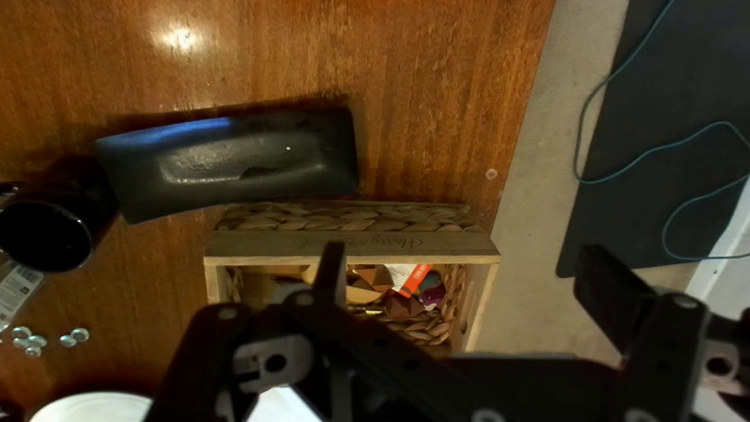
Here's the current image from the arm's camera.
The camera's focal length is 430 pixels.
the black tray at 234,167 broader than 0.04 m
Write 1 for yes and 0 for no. 1
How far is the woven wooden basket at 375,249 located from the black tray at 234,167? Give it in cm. 18.0 cm
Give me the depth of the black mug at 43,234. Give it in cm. 42.0 cm
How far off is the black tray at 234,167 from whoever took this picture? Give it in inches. 18.4 in
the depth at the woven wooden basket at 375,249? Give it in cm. 43.7 cm
